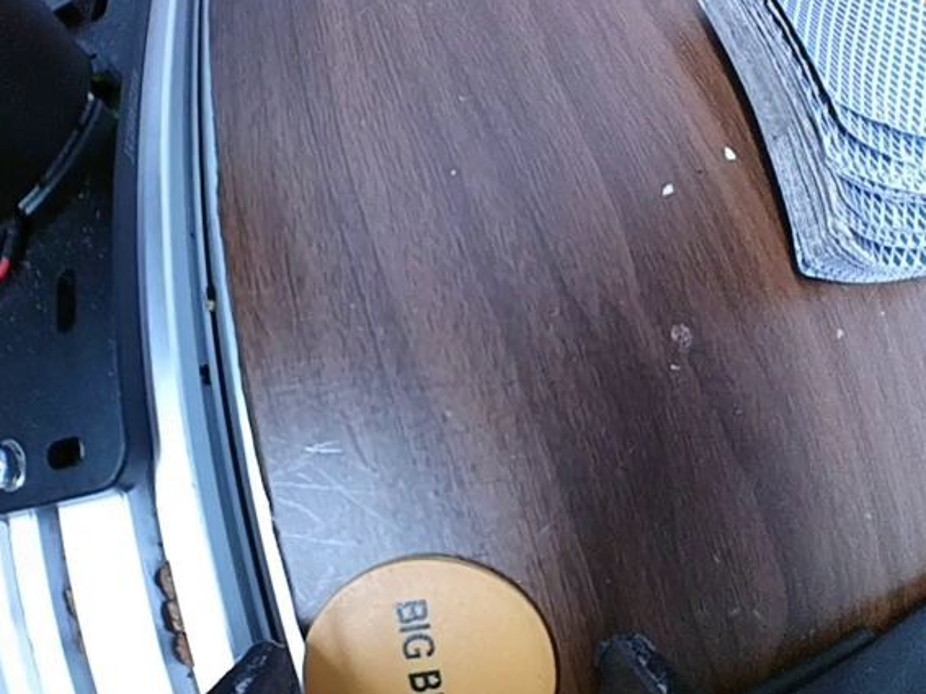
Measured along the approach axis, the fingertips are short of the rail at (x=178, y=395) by 0.036 m.
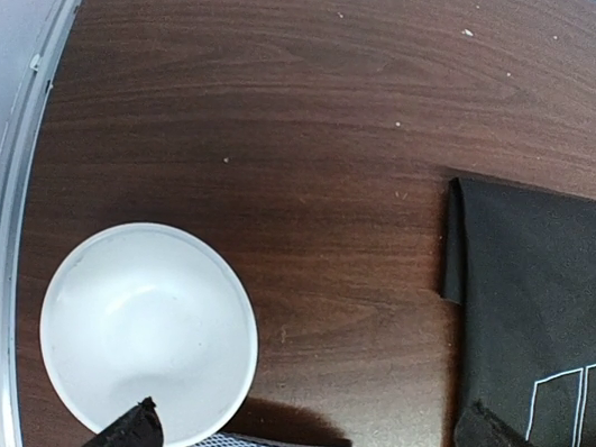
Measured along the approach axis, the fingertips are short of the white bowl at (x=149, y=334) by 0.102 m.
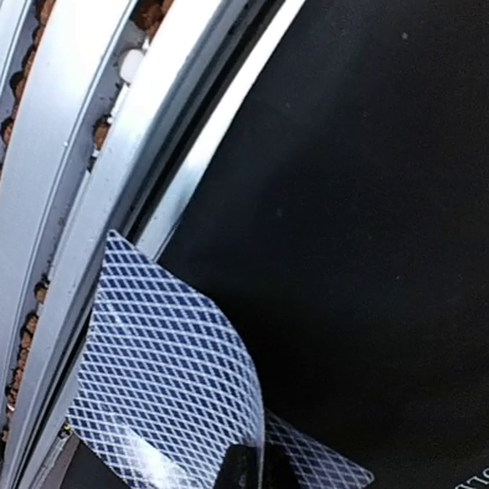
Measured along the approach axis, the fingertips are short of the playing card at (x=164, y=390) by 0.015 m.
